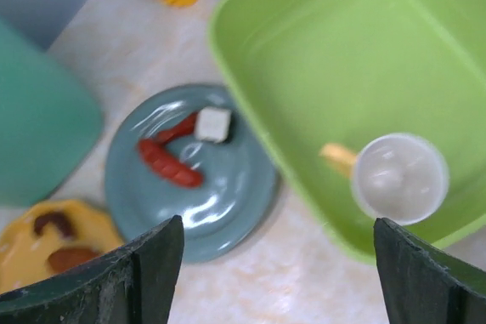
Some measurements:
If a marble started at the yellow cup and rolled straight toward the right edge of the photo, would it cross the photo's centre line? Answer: No.
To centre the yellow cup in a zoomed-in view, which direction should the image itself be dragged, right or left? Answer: Left.
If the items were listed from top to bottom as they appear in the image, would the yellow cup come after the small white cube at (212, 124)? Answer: Yes.
